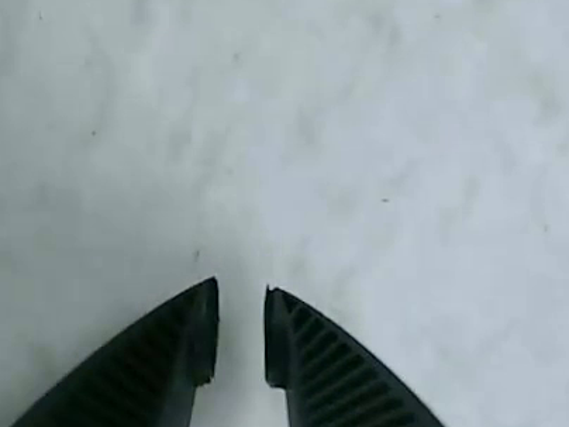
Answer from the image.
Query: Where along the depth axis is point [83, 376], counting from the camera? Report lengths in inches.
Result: 4.1 inches
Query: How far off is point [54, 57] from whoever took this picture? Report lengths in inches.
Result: 5.4 inches
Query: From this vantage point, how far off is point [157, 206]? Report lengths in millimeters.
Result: 137 millimeters
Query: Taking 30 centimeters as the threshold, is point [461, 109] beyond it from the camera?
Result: No
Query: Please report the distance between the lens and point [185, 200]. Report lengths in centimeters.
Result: 13.7 centimeters
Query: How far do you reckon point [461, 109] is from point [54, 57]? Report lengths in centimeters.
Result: 9.0 centimeters
